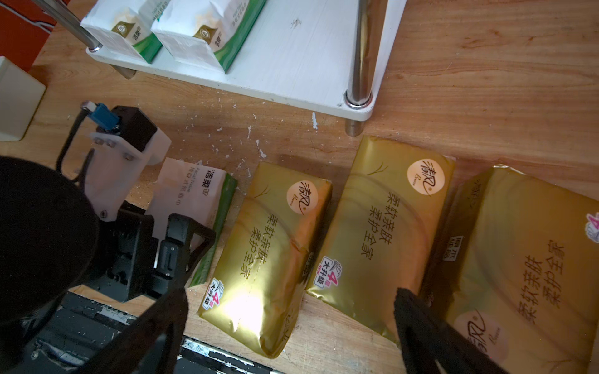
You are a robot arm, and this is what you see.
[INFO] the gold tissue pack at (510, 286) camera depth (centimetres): 15
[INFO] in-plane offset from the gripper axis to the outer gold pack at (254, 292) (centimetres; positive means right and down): -3, 7
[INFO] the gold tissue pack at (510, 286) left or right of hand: right
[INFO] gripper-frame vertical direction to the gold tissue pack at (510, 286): down
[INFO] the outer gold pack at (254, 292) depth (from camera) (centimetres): 18
